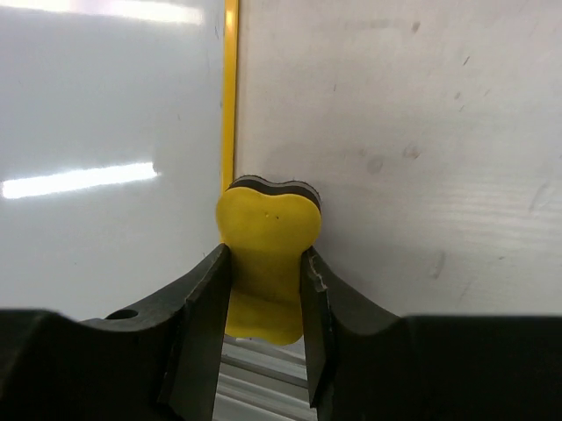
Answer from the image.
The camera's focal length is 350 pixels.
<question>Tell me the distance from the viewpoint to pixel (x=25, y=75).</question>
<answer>0.213m</answer>
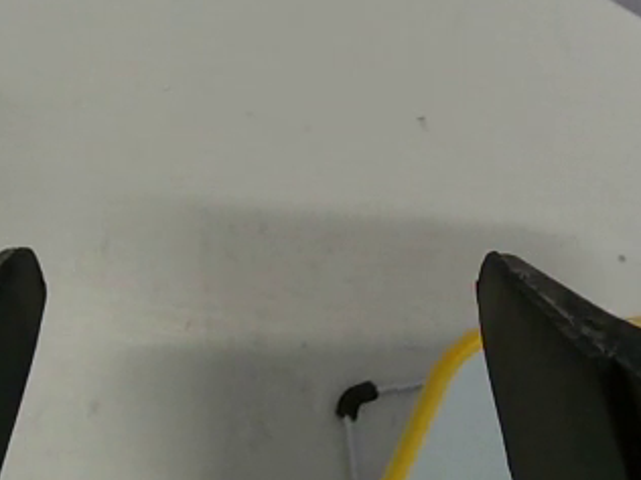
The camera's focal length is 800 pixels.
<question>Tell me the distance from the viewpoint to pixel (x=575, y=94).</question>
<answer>0.597m</answer>
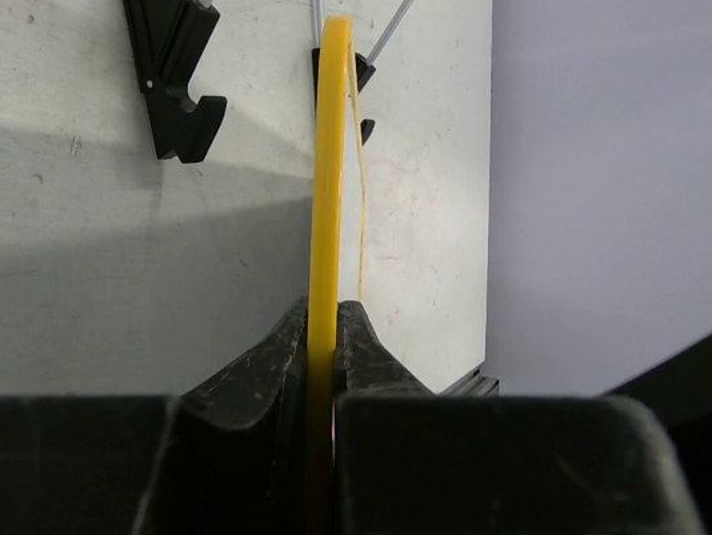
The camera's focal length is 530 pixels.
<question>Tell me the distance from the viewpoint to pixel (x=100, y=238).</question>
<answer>0.207m</answer>
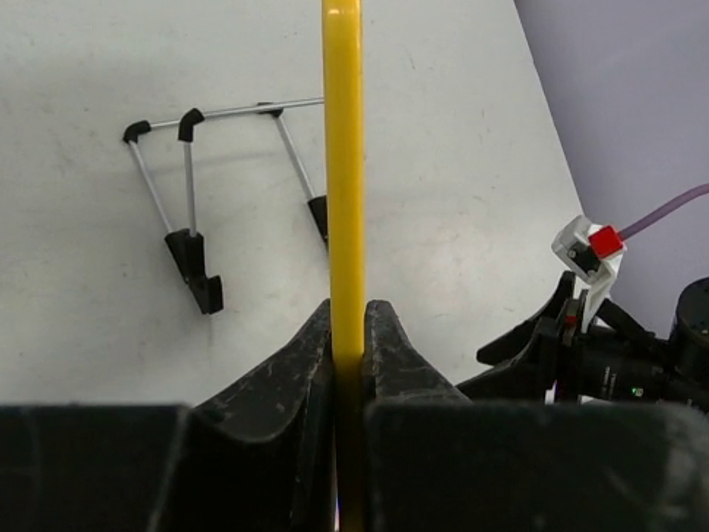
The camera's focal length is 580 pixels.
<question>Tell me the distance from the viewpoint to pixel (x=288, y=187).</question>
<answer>0.558m</answer>
